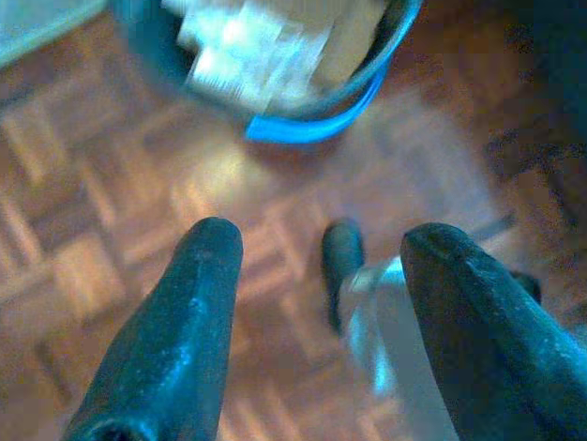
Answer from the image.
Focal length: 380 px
### Estimate the distance from the camera to the point at (453, 288). [m]
0.074 m.

### depth of the point at (274, 213) relative to the point at (483, 275), how much more
[m]
0.569 m.

### Camera distance of the point at (192, 369)? [m]
0.056 m.

### distance from camera to the point at (273, 8)? [m]
0.483 m.

### Tell me: the point at (459, 327) or the point at (383, 172), which is nearer the camera?
The point at (459, 327).

